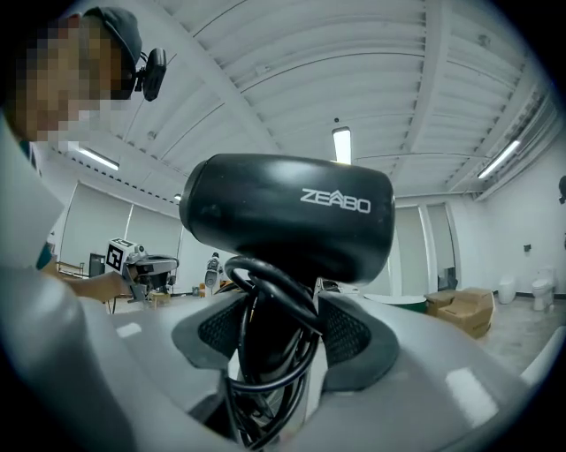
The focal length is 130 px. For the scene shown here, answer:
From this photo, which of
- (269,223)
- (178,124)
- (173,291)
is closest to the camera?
(269,223)

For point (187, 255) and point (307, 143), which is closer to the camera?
point (307, 143)

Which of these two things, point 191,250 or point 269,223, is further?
point 191,250

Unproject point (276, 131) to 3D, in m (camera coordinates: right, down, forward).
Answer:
(-0.070, -1.218, 1.479)

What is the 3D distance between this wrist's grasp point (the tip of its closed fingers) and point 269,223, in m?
0.07

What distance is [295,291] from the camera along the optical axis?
0.209 feet

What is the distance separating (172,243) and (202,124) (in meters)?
3.99

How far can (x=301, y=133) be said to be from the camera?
151.0 cm

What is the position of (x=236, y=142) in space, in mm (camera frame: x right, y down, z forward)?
(-630, -1180, 1628)

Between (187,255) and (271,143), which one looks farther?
(187,255)

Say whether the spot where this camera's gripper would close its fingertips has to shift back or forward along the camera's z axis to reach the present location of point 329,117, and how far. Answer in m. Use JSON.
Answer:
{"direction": "forward", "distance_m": 1.141}

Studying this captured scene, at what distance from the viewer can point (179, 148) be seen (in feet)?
5.17

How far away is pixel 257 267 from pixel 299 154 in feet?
7.08

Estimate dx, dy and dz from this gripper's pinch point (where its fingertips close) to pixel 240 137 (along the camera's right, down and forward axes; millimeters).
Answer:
(-551, -1257, 1442)

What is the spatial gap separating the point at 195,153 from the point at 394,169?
11.177 ft

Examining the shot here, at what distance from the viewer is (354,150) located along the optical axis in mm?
1700

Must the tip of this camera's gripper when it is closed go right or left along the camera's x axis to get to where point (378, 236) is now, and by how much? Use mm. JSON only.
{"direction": "right", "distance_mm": 52}

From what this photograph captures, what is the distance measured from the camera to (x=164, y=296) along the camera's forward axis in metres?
2.23

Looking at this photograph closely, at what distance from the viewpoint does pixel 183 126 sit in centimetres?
123.2

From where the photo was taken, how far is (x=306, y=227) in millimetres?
60

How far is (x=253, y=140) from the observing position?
1620 mm

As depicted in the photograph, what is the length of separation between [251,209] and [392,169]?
3026mm

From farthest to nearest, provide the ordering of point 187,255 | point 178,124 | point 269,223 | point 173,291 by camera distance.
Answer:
point 187,255
point 173,291
point 178,124
point 269,223

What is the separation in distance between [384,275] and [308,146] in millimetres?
3111

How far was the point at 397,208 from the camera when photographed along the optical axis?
8.788ft

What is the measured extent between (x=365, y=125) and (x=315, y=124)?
647mm

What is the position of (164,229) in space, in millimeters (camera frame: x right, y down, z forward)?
(-3751, 65, 3448)
